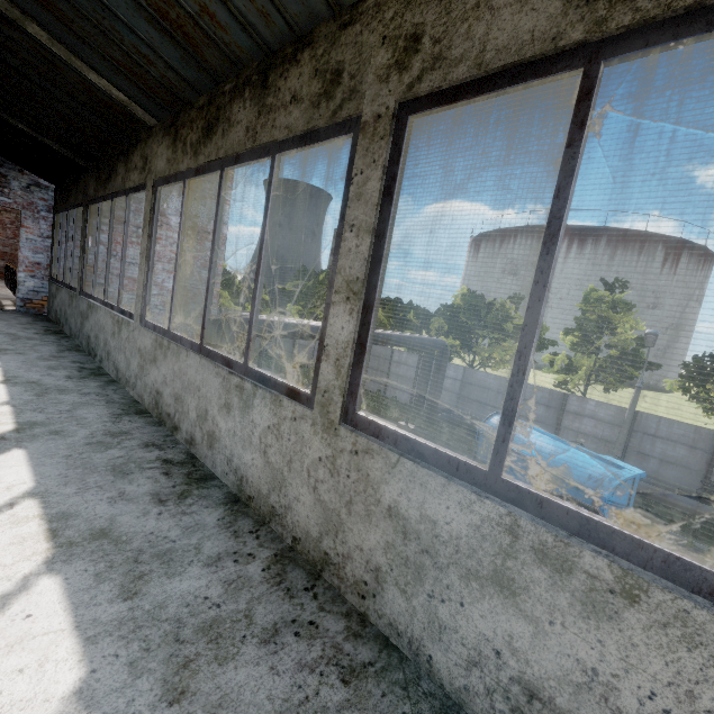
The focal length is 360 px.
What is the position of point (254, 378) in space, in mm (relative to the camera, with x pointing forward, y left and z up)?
(2403, 683, -143)

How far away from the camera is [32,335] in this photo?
19.9 ft

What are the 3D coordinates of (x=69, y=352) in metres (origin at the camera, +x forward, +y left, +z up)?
(5.41, 4.33, 0.07)

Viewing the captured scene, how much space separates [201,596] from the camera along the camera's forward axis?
5.33 feet

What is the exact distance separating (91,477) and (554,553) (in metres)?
2.69

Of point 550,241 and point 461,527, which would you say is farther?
point 461,527

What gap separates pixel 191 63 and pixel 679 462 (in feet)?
70.1

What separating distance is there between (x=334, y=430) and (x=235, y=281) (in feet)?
139

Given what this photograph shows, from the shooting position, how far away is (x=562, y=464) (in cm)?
1183

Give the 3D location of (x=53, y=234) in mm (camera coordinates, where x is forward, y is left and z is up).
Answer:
(8058, 6801, 2745)

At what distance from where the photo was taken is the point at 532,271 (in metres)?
78.9

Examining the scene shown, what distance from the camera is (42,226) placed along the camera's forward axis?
8043 mm

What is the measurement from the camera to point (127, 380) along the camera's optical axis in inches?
164

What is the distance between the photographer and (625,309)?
2243 cm

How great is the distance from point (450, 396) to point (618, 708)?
75.3ft

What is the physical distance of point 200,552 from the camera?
1.89 meters

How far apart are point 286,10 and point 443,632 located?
3.16 metres

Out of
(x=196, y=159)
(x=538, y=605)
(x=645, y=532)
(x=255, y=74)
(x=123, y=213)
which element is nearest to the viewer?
(x=538, y=605)

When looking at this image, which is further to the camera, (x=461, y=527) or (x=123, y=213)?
(x=123, y=213)

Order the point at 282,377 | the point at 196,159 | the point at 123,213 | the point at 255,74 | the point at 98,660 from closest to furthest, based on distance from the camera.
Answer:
the point at 98,660 → the point at 255,74 → the point at 196,159 → the point at 123,213 → the point at 282,377

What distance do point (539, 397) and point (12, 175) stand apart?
71.5ft

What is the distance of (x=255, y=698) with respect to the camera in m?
1.26

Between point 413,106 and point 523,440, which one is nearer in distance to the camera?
point 413,106
